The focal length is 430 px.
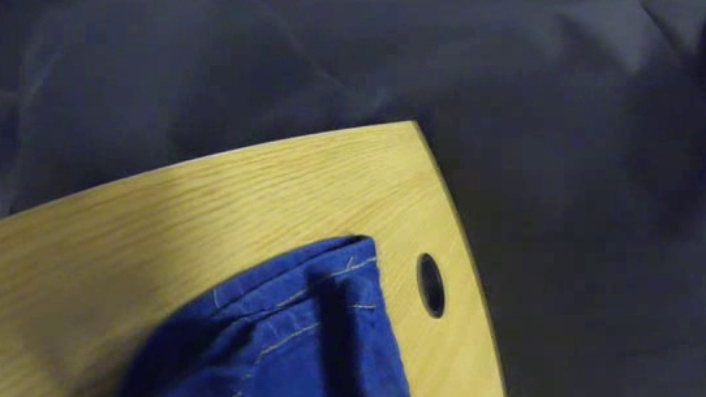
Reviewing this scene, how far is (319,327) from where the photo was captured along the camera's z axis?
18.8cm

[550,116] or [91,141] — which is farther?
[91,141]

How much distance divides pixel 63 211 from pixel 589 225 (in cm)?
47.0

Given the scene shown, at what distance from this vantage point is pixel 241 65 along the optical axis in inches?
18.97

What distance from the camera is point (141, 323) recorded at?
0.385 ft

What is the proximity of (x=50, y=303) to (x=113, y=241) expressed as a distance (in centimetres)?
3.5

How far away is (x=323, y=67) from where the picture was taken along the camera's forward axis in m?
0.487

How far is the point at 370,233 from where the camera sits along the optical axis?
293mm

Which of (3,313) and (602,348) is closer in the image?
(3,313)

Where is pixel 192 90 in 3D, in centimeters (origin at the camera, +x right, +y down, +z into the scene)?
(-19.2, -16.9, 49.8)

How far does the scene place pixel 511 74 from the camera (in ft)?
1.392

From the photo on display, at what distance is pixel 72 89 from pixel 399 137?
16.68 inches

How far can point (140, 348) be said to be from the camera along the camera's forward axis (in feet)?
0.368

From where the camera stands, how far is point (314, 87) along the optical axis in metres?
0.509

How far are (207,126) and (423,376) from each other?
43.9 centimetres

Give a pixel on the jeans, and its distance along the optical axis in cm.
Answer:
(284, 370), 15.5 cm

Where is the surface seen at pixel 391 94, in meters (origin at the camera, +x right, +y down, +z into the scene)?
(0.052, -0.147, 0.501)

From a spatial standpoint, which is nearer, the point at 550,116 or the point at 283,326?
the point at 283,326
